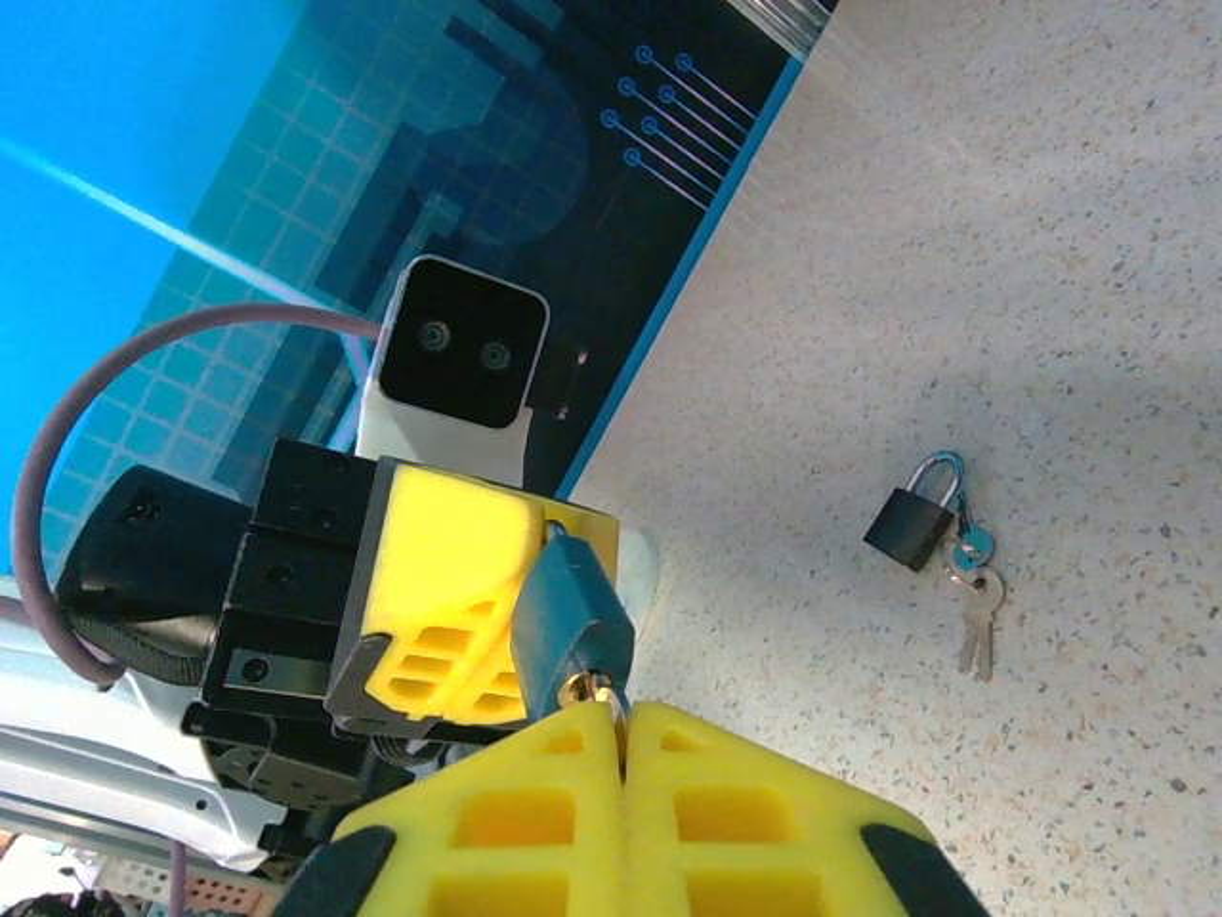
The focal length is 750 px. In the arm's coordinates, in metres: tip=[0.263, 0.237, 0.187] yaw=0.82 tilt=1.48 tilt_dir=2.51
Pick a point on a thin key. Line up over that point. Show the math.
Thin key: at (596, 686)
Spot straight below the gripper: below the image
Offset right in the image ≈ 0.002 m
Offset up in the image ≈ 0.006 m
Image right, in the arm's axes = (cos(yaw), sin(yaw)) = (cos(0.82), sin(0.82)) = (0.682, 0.731)
Image up, in the arm's axes = (-sin(yaw), cos(yaw)) = (-0.731, 0.682)
Move = offset right × image right + offset up × image up = 0.002 × (0.682, 0.731) + 0.006 × (-0.731, 0.682) = (-0.003, 0.006) m
New position = tip + move = (0.263, 0.237) + (-0.003, 0.006) = (0.260, 0.243) m
Length of the move = √((-0.003)² + 0.006²) = 0.007 m
Lined up to begin with (within 0.02 m)? 0.007 < 0.02, so yes
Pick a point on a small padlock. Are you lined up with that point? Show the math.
Small padlock: at (907, 528)
Spot straight below the gripper: below the image
Offset right in the image ≈ -0.024 m
Offset up in the image ≈ 0.178 m
Image right, in the arm's axes = (cos(yaw), sin(yaw)) = (cos(0.82), sin(0.82)) = (0.682, 0.731)
Image up, in the arm's axes = (-sin(yaw), cos(yaw)) = (-0.731, 0.682)
Move = offset right × image right + offset up × image up = -0.024 × (0.682, 0.731) + 0.178 × (-0.731, 0.682) = (-0.146, 0.104) m
New position = tip + move = (0.263, 0.237) + (-0.146, 0.104) = (0.117, 0.341) m
Length of the move = √((-0.146)² + 0.104²) = 0.179 m
Lined up (within 0.02 m)? 0.179 ≥ 0.02, so no
